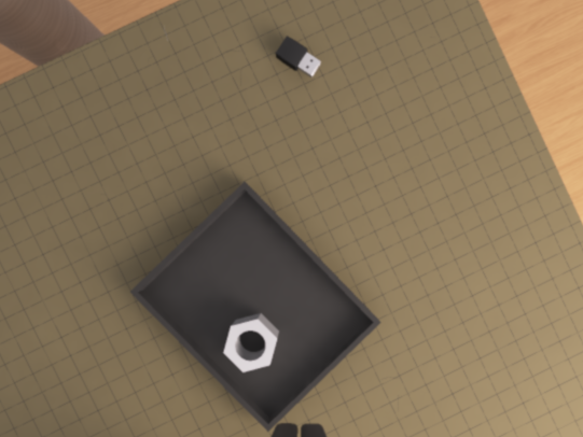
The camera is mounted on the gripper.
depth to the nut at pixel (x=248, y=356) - 9.6 inches
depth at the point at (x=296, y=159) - 10.2 inches
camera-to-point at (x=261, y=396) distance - 9.9 inches
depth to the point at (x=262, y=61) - 10.3 inches
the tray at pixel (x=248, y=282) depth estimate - 10.0 inches
